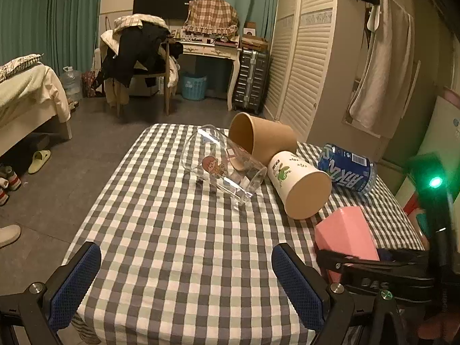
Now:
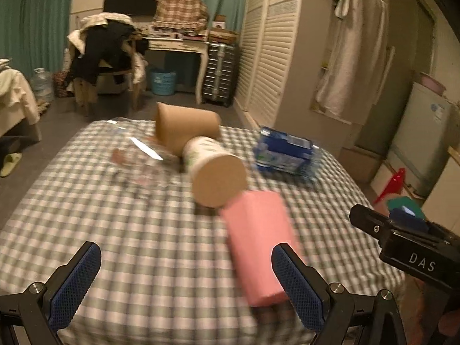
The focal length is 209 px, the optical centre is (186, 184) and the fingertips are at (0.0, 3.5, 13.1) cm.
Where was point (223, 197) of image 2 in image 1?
[311, 211]
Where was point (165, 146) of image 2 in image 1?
[254, 158]
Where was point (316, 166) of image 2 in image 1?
[368, 183]
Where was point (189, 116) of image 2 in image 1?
[273, 130]
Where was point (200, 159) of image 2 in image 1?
[293, 174]
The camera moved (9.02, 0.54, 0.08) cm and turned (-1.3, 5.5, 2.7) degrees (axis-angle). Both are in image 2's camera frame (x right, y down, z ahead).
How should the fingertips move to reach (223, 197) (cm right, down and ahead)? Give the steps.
Match in image 1: (311, 211)
Lens distortion: too large to triangulate
Estimated depth ≈ 24.6 cm
Right of the camera = (x − centre x) × depth / focal length = (223 − 186) × 24.6 / 209 = 4.4 cm
Down from the camera = (y − centre y) × depth / focal length = (197 − 184) × 24.6 / 209 = 1.5 cm
Offset = (right, down, depth) − fingertips = (4.4, 1.5, 24.6) − (0.0, 3.5, 13.1) = (4.4, -2.0, 11.5) cm
Between the fingers? no
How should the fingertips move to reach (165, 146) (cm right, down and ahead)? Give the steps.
Match in image 1: (254, 158)
Lens distortion: small
Corrected for the turn = (254, 158) rotated by (1.3, -5.5, -2.7) degrees = (231, 151)
Parallax in x = 231 − 165 = 66 px
Pixels from centre = 231 − 186 = 45 px
Depth = (focal length × move right − pixels from centre × move ahead) / parallax = (209 × 9.02 − 45 × 0.08) / 66 = (1885.18 − 3.6) / 66 = 1881.58 / 66 = 28.5 cm
Right of the camera ≈ -3.0 cm
Down from the camera ≈ -5.3 cm
Offset = (right, down, depth) − fingertips = (-3.0, -5.3, 28.5) − (0.0, 3.5, 13.1) = (-3.0, -8.8, 15.4) cm
Between the fingers? no
